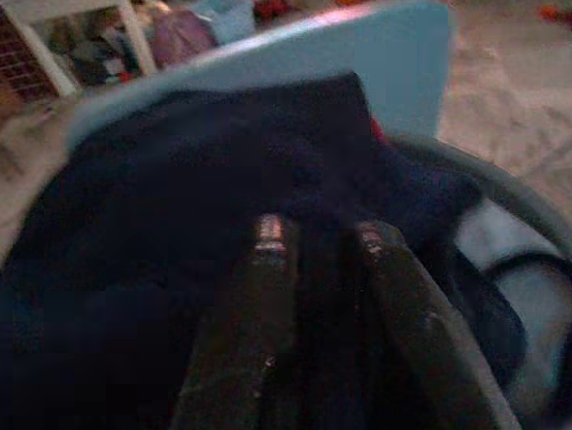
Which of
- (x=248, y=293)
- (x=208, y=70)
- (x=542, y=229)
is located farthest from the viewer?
(x=208, y=70)

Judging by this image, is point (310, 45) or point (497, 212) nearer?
point (497, 212)

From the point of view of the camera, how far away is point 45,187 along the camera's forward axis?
206 mm

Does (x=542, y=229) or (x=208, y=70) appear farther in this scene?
(x=208, y=70)

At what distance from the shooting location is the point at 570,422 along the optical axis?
14.8cm

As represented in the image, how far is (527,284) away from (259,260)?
18.1 cm

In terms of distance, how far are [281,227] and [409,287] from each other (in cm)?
3.0

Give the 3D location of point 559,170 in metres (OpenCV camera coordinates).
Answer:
(0.726, -0.117, 1.021)

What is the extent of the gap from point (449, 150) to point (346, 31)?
0.14m

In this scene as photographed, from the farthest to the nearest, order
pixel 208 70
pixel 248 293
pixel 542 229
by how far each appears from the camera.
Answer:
pixel 208 70 → pixel 542 229 → pixel 248 293

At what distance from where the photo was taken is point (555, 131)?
1.12 meters

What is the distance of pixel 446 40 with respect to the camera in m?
0.37

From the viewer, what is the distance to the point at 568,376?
0.16m

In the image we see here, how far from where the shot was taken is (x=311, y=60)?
34.7cm

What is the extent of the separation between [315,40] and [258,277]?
318 mm

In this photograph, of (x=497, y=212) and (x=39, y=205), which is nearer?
(x=39, y=205)

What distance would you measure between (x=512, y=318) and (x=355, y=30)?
0.28m

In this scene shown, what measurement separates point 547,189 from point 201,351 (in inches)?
45.35

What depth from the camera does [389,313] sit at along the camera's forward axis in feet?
0.20

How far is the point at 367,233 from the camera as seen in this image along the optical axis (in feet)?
0.26

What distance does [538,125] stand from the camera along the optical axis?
1.15 meters

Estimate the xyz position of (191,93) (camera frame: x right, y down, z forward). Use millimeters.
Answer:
(-57, -73, 240)

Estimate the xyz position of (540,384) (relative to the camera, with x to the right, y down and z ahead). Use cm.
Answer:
(10.8, 7.2, 16.4)
